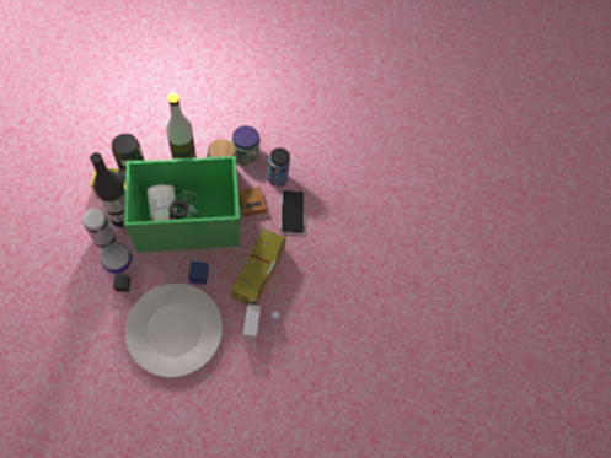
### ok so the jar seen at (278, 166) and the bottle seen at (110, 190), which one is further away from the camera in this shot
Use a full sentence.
Of the jar seen at (278, 166) and the bottle seen at (110, 190), the more remote from the camera is the jar.

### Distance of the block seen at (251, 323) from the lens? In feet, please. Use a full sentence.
The block seen at (251, 323) has a depth from the camera of 4.3 feet.

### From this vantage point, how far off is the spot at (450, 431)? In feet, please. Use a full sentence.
From the look of it, the spot at (450, 431) is 4.3 feet from the camera.

